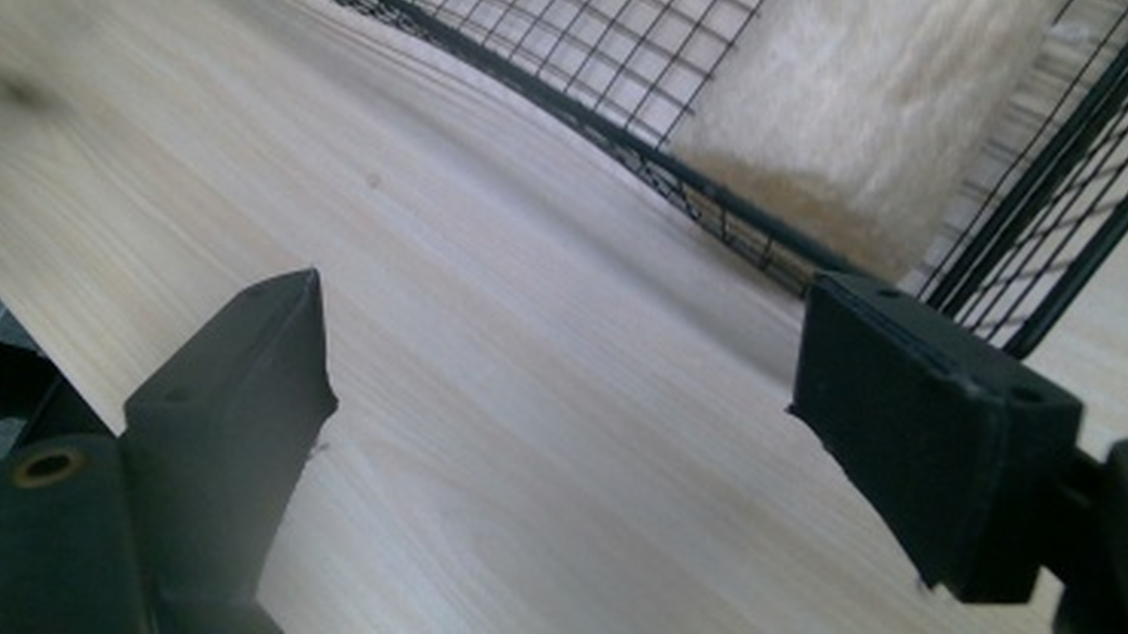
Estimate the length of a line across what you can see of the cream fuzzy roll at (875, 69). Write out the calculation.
True size ≈ 5.8 cm
Edge pixels: (769, 6), (983, 133)
Size in the image = √((983 − 769)² + (133 − 6)²) = 249 px
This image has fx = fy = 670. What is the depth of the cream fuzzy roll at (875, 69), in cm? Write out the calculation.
Distance from the camera = focal length × true size ÷ size in the image = 670 × 5.8 ÷ 249 = 15.6 cm
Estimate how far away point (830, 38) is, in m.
0.15
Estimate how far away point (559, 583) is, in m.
0.21
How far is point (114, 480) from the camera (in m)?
0.06
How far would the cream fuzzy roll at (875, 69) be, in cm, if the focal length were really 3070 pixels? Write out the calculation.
Distance from the camera = focal length × true size ÷ size in the image = 3070 × 5.8 ÷ 249 = 71.5 cm
